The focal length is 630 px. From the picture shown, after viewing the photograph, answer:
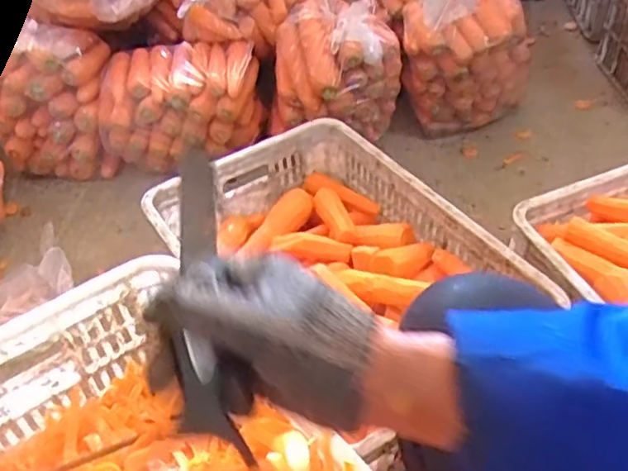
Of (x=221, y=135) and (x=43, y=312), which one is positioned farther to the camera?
(x=221, y=135)

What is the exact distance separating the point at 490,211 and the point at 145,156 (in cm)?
74.7

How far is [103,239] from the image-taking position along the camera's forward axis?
4.234 ft

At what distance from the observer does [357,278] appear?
0.826 metres

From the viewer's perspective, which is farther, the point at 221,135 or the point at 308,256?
the point at 221,135

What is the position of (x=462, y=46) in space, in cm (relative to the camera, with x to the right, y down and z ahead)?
(31.1, -39.6, 132.2)

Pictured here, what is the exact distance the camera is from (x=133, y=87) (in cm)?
133.5

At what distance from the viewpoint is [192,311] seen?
1.073ft

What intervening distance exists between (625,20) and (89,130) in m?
1.295

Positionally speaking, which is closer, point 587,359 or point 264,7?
point 587,359

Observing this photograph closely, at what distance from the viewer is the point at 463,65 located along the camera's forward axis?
1339mm

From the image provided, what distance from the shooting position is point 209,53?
139.2cm

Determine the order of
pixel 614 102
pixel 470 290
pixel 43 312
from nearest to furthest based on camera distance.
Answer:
pixel 470 290 < pixel 43 312 < pixel 614 102

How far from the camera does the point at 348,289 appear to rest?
82.6cm

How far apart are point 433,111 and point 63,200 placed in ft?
2.675

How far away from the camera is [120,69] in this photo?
135.8cm

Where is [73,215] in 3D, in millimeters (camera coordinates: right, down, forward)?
(-486, -41, 1274)

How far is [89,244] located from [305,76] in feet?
1.812

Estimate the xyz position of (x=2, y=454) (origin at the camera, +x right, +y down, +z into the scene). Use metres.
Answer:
(-0.380, 0.267, 0.767)

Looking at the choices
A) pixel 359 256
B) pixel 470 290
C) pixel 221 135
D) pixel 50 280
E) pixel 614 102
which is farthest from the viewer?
pixel 614 102

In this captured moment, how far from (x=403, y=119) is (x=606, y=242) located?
74.0 cm

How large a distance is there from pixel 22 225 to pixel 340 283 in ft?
2.355

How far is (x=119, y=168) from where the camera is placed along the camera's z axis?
142.6 centimetres
